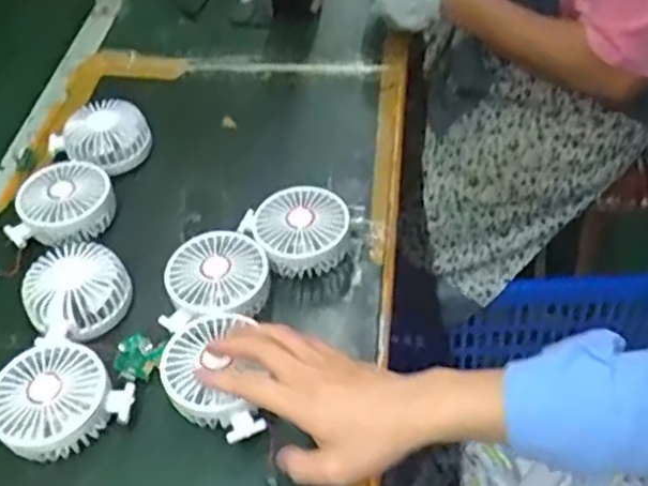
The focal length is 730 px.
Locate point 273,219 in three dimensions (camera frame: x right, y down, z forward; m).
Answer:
(-0.045, -0.020, 0.648)

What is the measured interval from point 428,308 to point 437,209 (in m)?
0.17

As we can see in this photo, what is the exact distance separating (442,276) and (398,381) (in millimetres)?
518

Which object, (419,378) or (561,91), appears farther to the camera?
(561,91)

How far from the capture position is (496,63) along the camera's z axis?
0.83 meters

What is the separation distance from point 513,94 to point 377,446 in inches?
20.25

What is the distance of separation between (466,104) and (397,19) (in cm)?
18.5

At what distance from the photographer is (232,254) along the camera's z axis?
63.1cm

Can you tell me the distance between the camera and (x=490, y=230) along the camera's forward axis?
3.158ft

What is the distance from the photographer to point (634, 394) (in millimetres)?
453

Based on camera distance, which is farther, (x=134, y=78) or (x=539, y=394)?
(x=134, y=78)

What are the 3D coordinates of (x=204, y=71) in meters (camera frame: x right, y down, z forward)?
(-0.139, -0.199, 0.848)

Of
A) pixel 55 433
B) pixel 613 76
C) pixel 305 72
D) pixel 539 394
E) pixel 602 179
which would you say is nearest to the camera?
pixel 539 394

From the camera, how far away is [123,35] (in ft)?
3.09

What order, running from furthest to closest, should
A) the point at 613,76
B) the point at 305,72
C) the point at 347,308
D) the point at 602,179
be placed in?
1. the point at 602,179
2. the point at 305,72
3. the point at 613,76
4. the point at 347,308

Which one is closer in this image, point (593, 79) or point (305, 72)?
point (593, 79)

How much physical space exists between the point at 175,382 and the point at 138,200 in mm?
241

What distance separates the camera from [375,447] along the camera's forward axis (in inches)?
19.06

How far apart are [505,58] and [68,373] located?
559 mm

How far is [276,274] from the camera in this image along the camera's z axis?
25.77 inches

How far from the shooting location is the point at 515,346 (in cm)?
111.8

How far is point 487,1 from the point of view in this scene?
725 millimetres

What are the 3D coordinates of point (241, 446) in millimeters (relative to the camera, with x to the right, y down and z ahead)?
(-61, 152, 544)
